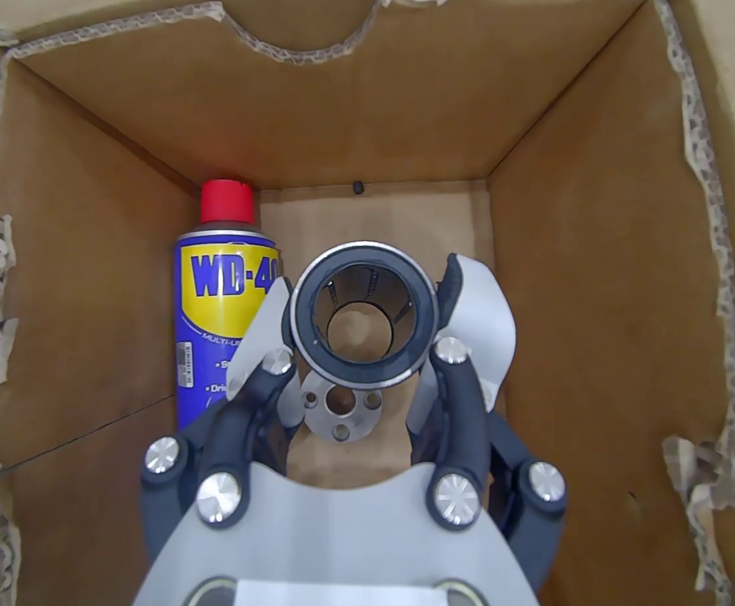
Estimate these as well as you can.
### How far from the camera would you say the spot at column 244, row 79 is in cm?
The depth is 11.7 cm.

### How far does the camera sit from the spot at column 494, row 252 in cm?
Roughly 22.2 cm from the viewpoint.

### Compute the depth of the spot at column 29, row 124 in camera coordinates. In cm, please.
Close to 9.7 cm.

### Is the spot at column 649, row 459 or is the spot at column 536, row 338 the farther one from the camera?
My answer is the spot at column 536, row 338.

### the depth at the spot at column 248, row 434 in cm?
The spot at column 248, row 434 sits about 7.2 cm away.

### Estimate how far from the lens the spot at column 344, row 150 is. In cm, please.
Around 18.1 cm.

